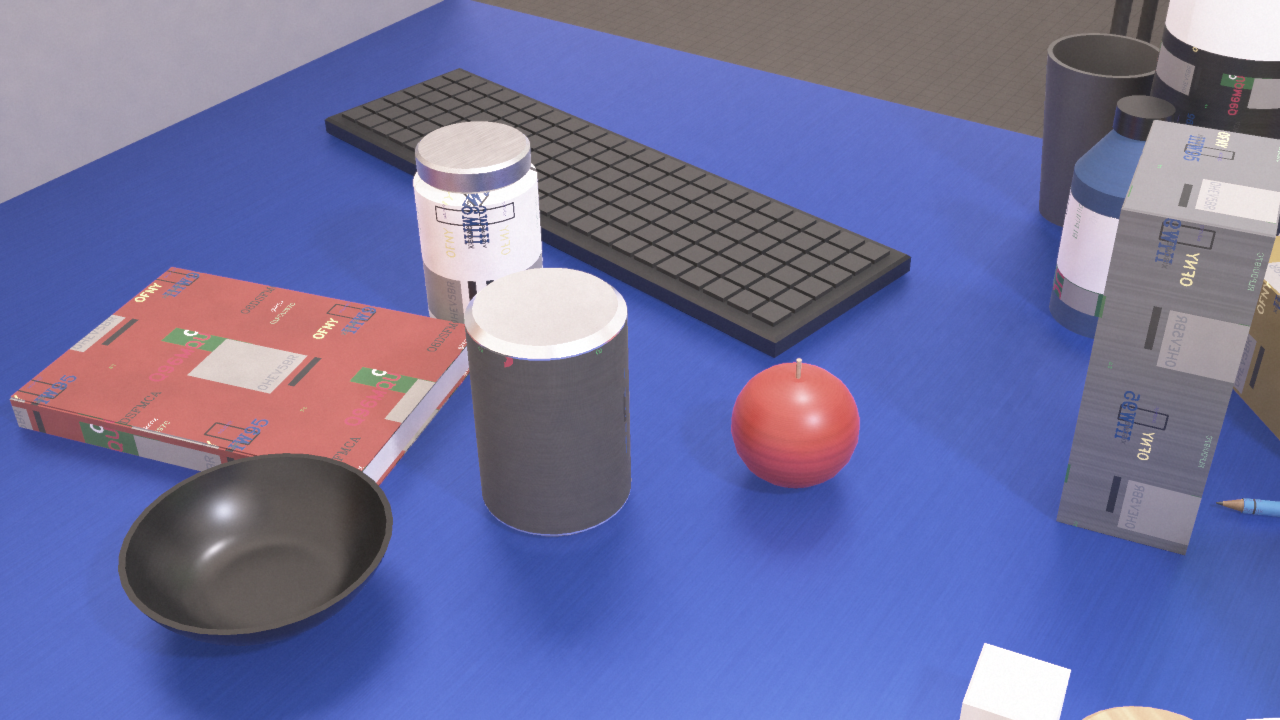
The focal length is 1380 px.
- depth to the keyboard seen at (650,214): 0.884 m
- distant one of the spot at pixel (725,187), the jar seen at (474,211): the spot at pixel (725,187)
- the bowl seen at (256,548) z-depth: 0.648 m
- the book seen at (249,377) depth value: 0.737 m
